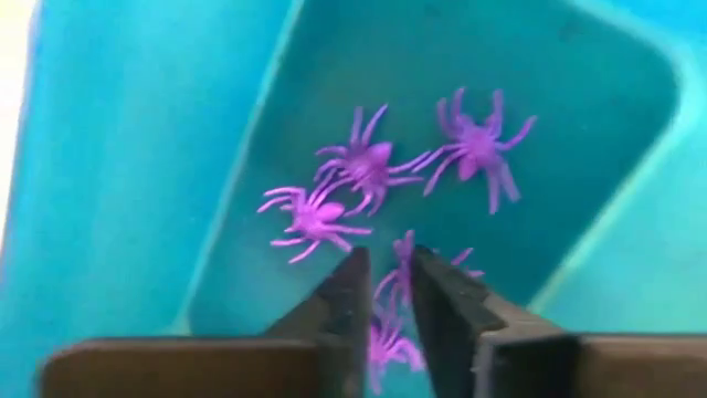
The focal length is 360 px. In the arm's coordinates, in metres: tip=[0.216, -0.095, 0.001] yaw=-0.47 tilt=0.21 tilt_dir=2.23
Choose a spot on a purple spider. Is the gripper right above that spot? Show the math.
Purple spider: pixel (477, 148)
Where the gripper would land: (397, 249)
Gap right in the image: about 0.022 m
Gap up in the image: about 0.034 m
Image right, in the arm's axes = (cos(yaw), sin(yaw)) = (cos(-0.47), sin(-0.47)) = (0.892, -0.453)
Image up, in the arm's axes = (-sin(yaw), cos(yaw)) = (0.453, 0.892)
Move = gap right * image right + gap up * image up = 0.022 * (0.892, -0.453) + 0.034 * (0.453, 0.892) = (0.035, 0.020) m
Target = tip + move = (0.216, -0.095) + (0.035, 0.020) = (0.251, -0.075) m
Distance to move = sqrt(0.035^2 + 0.020^2) = 0.040 m
Lined up (within 0.02 m)? 0.040 >= 0.02, so no
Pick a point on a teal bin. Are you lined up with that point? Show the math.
Teal bin: pixel (192, 94)
Where the gripper would land: (397, 249)
Gap right in the image: about -0.052 m
Gap up in the image: about 0.049 m
Image right, in the arm's axes = (cos(yaw), sin(yaw)) = (cos(-0.47), sin(-0.47)) = (0.892, -0.453)
Image up, in the arm's axes = (-sin(yaw), cos(yaw)) = (0.453, 0.892)
Move = gap right * image right + gap up * image up = -0.052 * (0.892, -0.453) + 0.049 * (0.453, 0.892) = (-0.024, 0.067) m
Target = tip + move = (0.216, -0.095) + (-0.024, 0.067) = (0.192, -0.028) m
Distance to move = sqrt((-0.024)^2 + 0.067^2) = 0.071 m
Lined up (within 0.02 m)? 0.071 >= 0.02, so no
